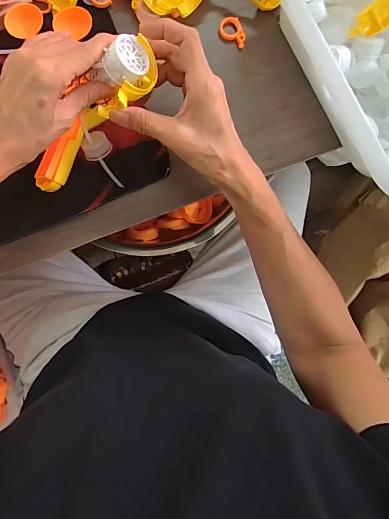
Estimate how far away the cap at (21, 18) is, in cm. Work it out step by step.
Opposite edges: (3, 22), (43, 22)
Real span ≈ 4.6 cm
Apparent span = 43 - 3 = 40 px
Focal length ≈ 340 px
Distance from the camera = focal length × real span / apparent span = 340 × 4.6 / 40 = 39.1 cm
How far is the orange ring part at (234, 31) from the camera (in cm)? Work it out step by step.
Opposite edges: (238, 17), (238, 49)
Real span ≈ 3.6 cm
Apparent span = 49 - 17 = 32 px
Distance from the camera = focal length × real span / apparent span = 340 × 3.6 / 32 = 38.2 cm
